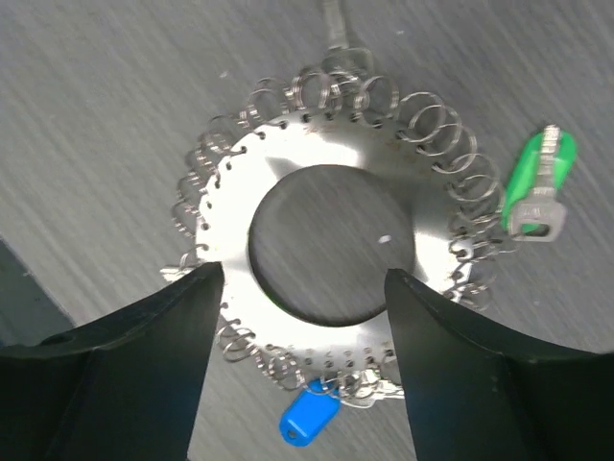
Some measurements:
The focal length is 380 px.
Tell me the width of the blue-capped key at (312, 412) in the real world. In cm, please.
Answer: About 2.2cm.
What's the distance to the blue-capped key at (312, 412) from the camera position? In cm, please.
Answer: About 21.5cm.
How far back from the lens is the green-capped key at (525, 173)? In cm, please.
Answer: About 16.8cm.
